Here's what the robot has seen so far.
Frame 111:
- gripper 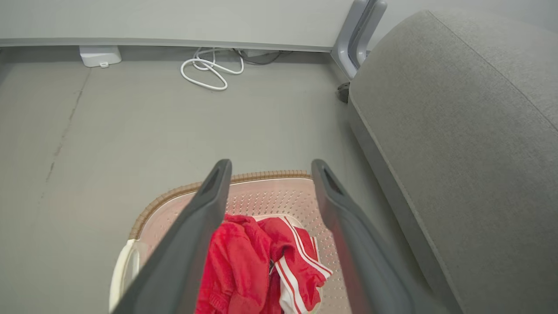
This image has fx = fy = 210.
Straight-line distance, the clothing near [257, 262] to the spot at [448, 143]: 31.7 cm.
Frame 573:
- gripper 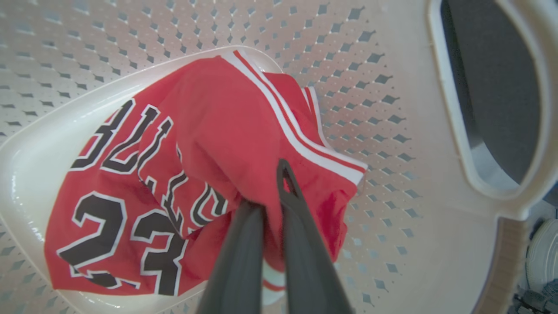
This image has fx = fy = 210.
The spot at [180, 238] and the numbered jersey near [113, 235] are 4.3 cm apart.
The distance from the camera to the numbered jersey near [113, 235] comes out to 13.7 cm.
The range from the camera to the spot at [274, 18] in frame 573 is 12.6 cm.
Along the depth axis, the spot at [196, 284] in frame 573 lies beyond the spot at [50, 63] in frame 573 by 5.2 cm.
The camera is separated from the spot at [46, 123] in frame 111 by 43.7 cm.
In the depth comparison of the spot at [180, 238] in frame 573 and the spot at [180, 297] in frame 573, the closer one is the spot at [180, 238] in frame 573.
